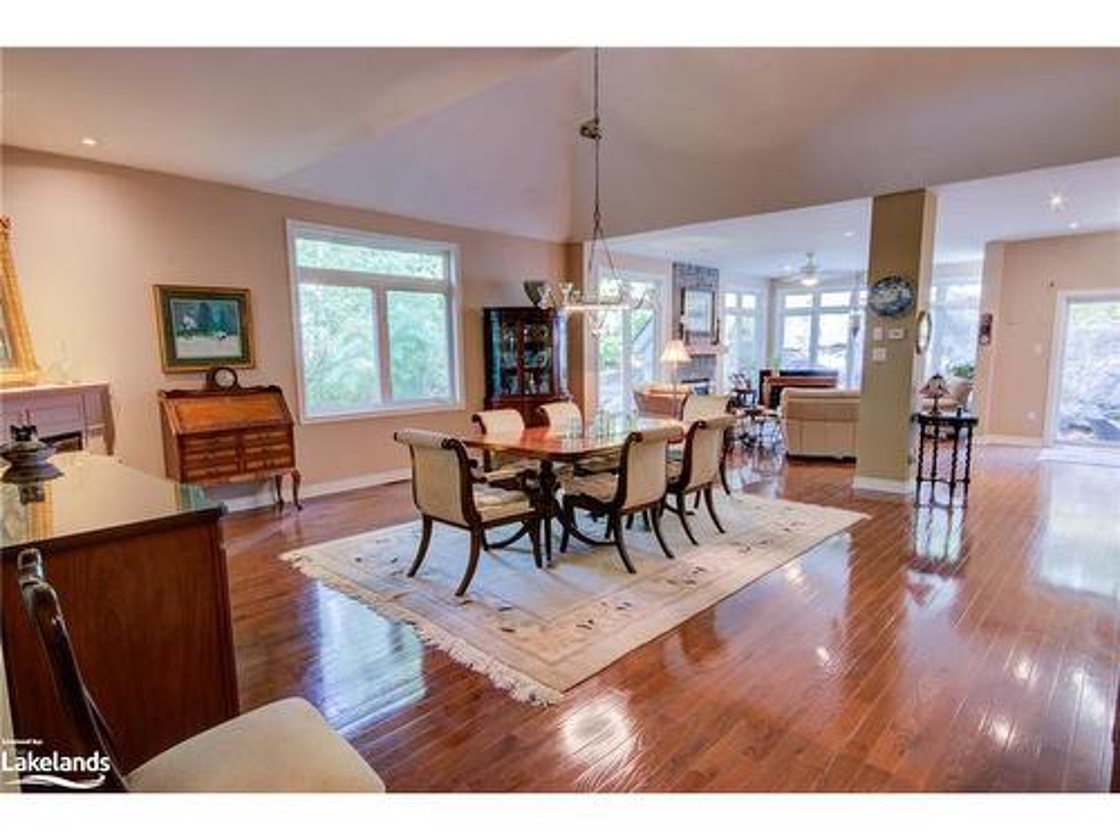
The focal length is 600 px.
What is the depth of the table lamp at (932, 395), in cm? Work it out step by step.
Edges: (934, 373), (934, 413)
True span ≈ 35.4 cm
Apparent span = 413 - 373 = 40 px
Distance from the camera = focal length · true span / apparent span = 600 · 35.4 / 40 = 531.0 cm
